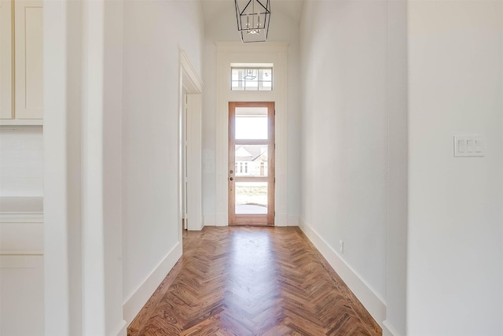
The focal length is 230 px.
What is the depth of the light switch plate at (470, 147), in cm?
124.6
